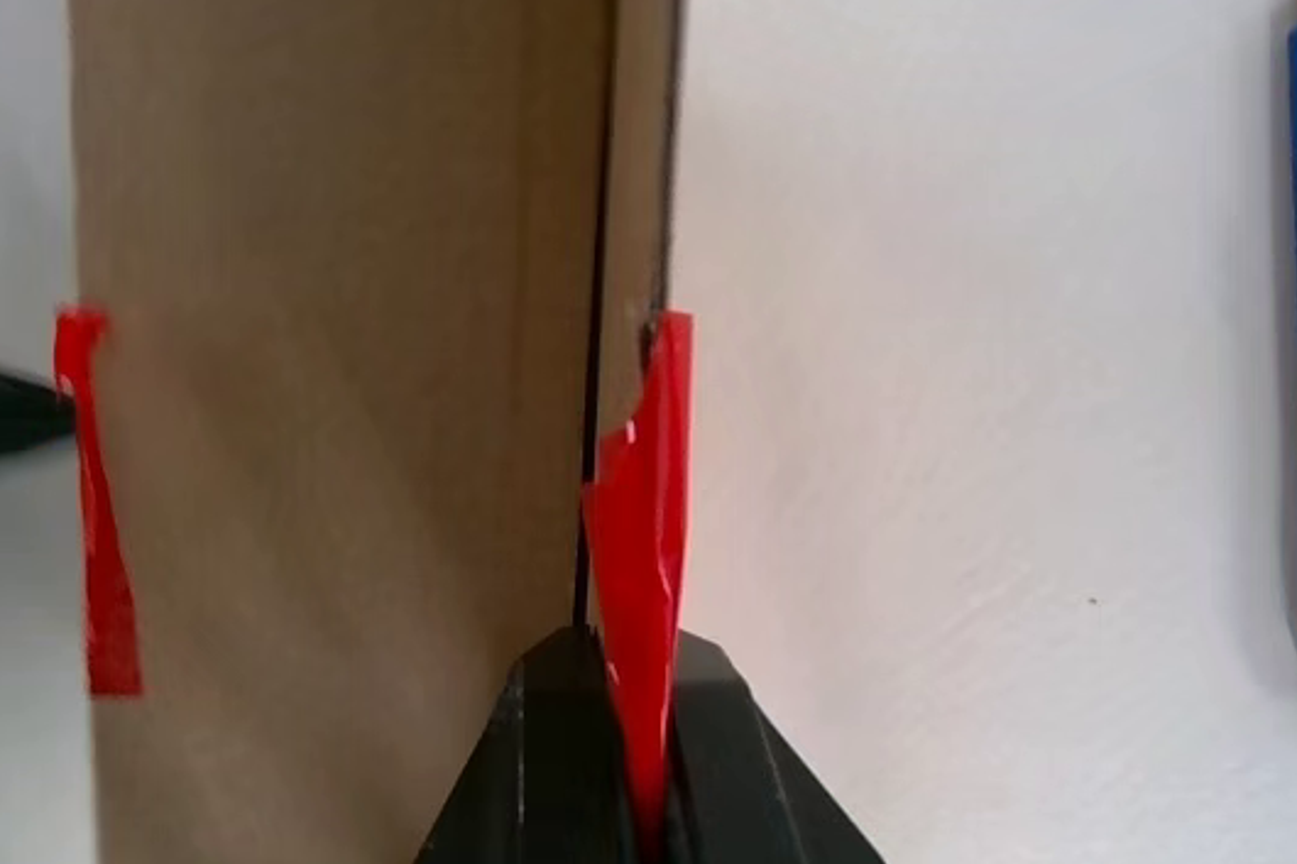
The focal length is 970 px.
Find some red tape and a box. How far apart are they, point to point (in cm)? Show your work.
Red tape: pixel (79, 324), depth ≈ 10.9 cm
Box: pixel (373, 201), depth ≈ 10.8 cm
Offset across the image ≈ 3.6 cm
Depth offset = 10.9 - 10.8 = 0.1 cm
Distance = √(offset across the image² + depth offset²) = √(3.6² + 0.1²) = 3.6 cm
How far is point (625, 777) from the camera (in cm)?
6.6
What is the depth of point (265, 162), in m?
0.108
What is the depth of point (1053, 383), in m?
0.188
